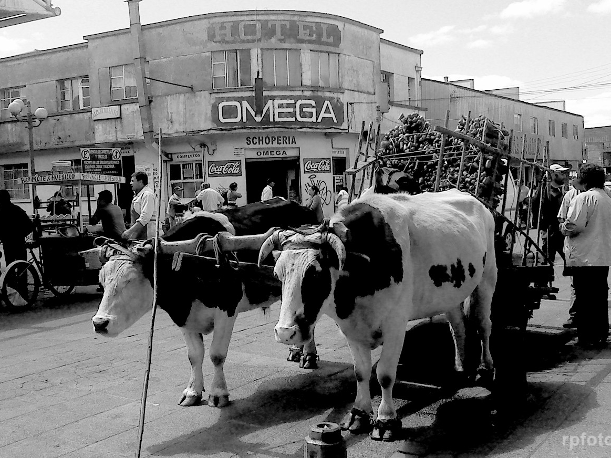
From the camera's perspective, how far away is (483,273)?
6251 mm

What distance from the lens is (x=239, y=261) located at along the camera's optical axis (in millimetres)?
5407

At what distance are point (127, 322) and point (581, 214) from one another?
16.8ft

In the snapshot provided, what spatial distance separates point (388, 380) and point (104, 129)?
22458mm

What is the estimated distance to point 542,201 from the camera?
9.61 m

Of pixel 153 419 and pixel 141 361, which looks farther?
pixel 141 361

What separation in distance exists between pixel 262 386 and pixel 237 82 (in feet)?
61.4

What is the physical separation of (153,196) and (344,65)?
54.6ft

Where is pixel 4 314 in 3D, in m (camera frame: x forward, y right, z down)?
(10.30, -4.93, 1.40)

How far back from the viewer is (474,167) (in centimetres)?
738

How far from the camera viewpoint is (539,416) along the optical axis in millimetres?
5026

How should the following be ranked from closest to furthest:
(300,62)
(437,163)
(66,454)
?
1. (66,454)
2. (437,163)
3. (300,62)

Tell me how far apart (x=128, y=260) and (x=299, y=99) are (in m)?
18.9

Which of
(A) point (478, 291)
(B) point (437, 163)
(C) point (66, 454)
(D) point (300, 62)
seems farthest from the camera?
(D) point (300, 62)

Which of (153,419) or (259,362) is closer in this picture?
(153,419)

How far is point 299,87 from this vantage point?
2330cm

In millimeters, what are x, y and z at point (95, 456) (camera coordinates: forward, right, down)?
(4441, -1481, 1605)

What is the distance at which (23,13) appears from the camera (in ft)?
38.3

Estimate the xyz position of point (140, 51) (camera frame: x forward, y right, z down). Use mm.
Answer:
(23945, -6280, -6748)

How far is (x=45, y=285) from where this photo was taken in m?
11.0

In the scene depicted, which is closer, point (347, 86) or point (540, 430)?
point (540, 430)

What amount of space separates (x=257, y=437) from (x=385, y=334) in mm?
1239

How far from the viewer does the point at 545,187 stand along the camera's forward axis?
920 centimetres
